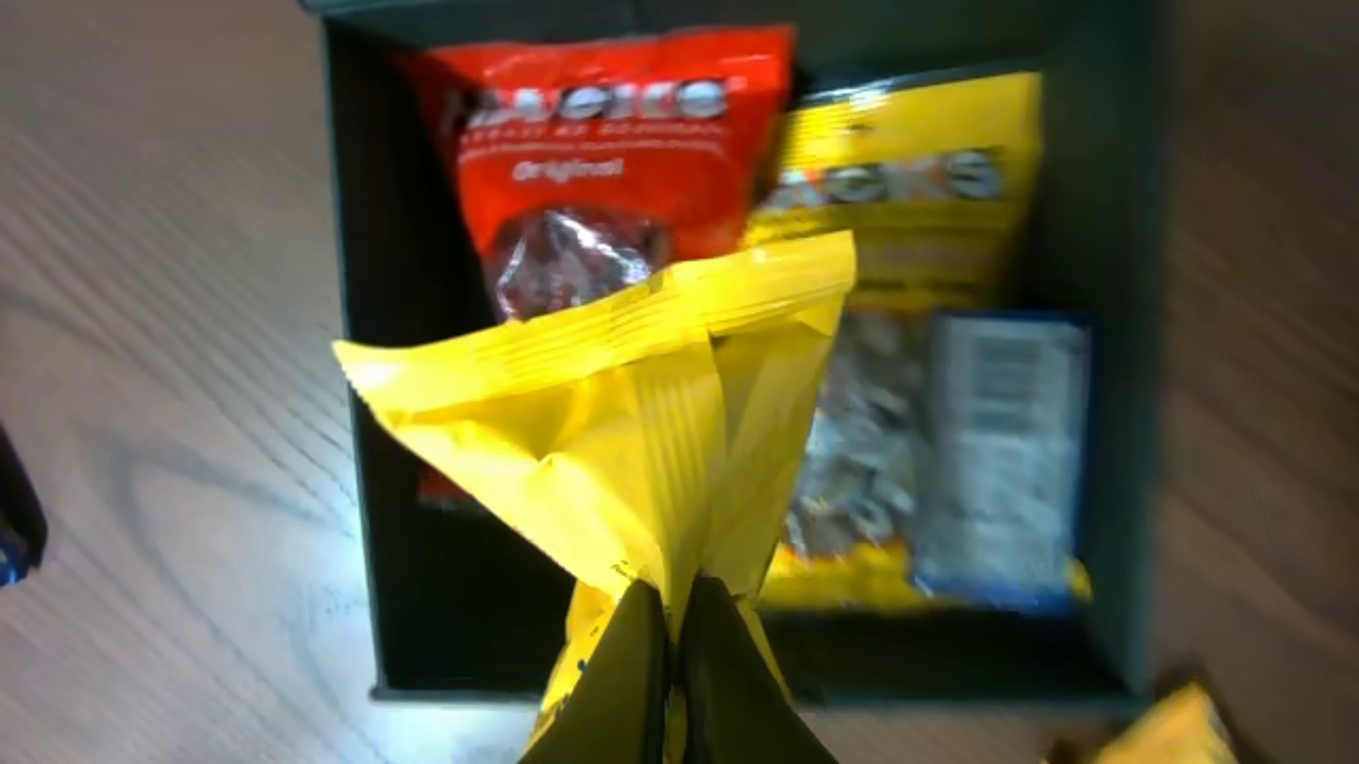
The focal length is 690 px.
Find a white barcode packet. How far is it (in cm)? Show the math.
Pixel: (992, 533)
Edges: (988, 606), (1012, 312)
Size in pixels = √((1012 - 988)² + (606 - 312)²) = 295 px
Actual size ≈ 7.5 cm
Depth = focal length × actual size / size in pixels = 690 × 7.5 / 295 = 17.5 cm
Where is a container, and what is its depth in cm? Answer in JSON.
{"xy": [463, 633], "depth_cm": 21.3}
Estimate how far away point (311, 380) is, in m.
0.261
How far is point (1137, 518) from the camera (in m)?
0.163
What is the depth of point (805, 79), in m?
0.210
